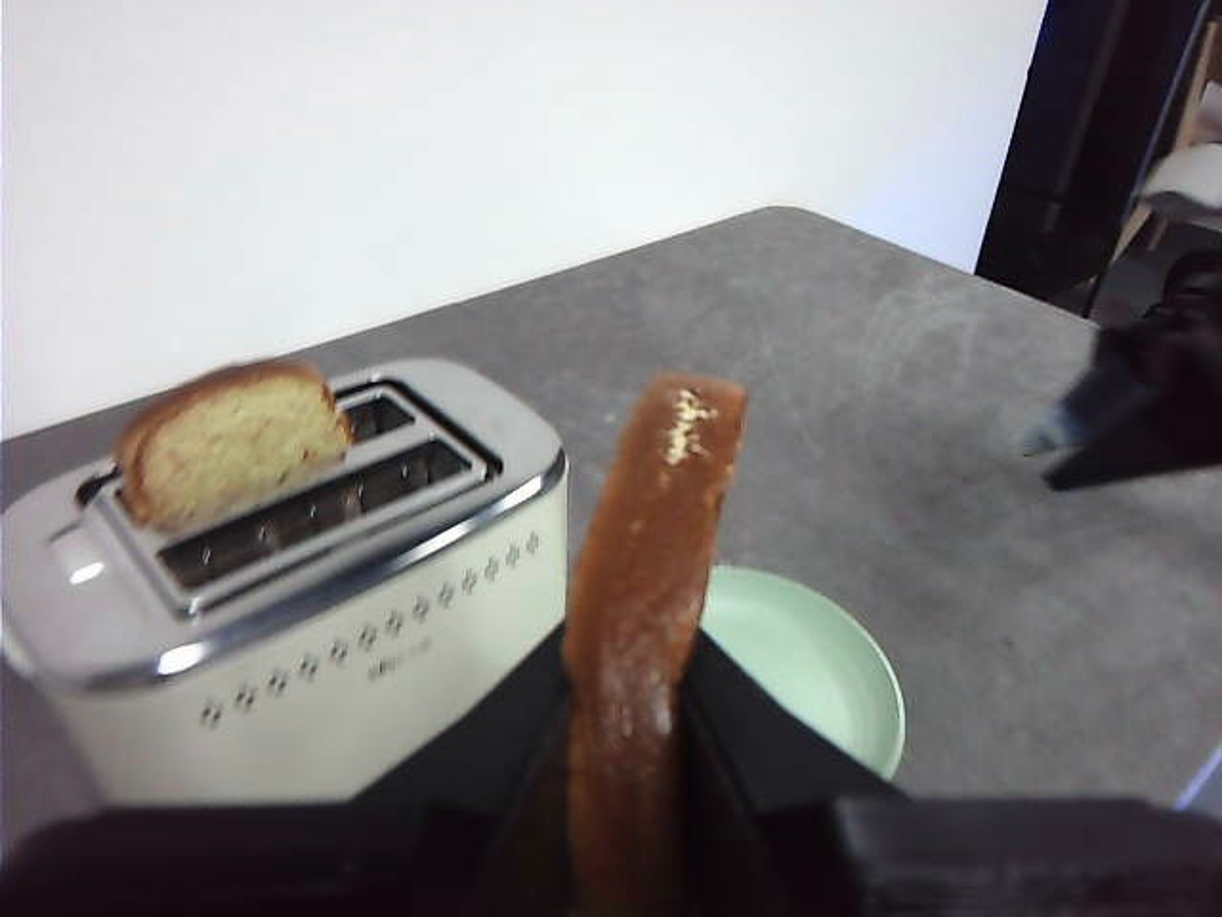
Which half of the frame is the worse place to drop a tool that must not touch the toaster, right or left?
left
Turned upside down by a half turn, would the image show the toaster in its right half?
yes
